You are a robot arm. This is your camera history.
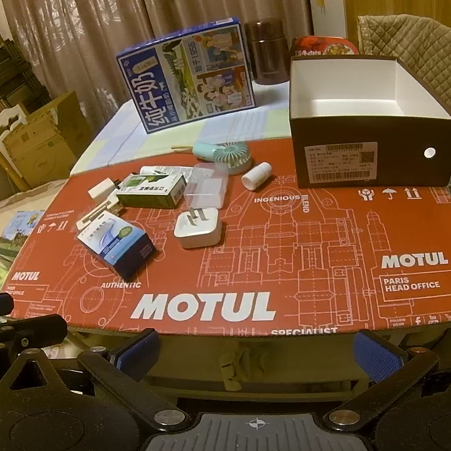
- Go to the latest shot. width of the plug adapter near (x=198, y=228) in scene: 2.6 in
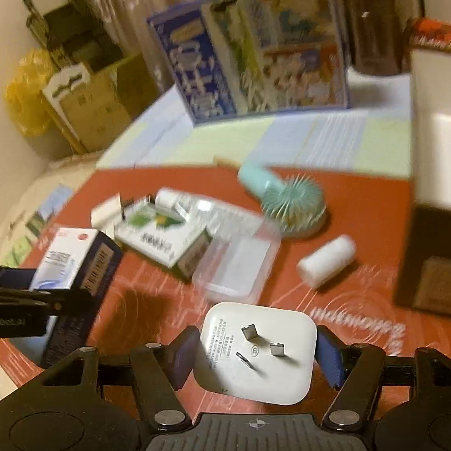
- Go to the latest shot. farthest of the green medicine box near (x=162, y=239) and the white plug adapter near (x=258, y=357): the green medicine box
